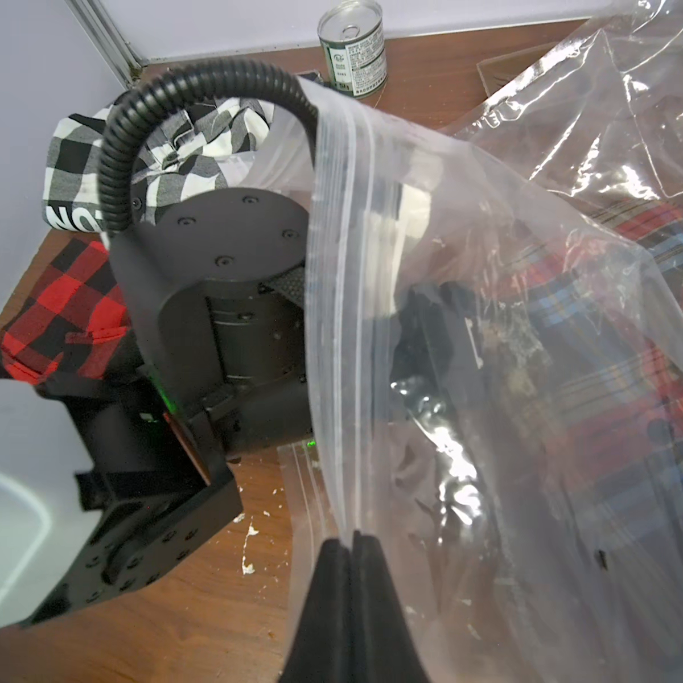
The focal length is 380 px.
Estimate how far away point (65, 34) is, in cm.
58.1
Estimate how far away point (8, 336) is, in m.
0.489
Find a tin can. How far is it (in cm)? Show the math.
Pixel: (351, 27)
Endpoints: (324, 51), (384, 46)
Apparent size = √((384 - 324)² + (51 - 46)²) = 60 px
Actual size ≈ 7.5 cm
Distance = focal length × actual size / apparent size = 380 × 7.5 / 60 = 47.5 cm
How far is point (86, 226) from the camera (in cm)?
55.0
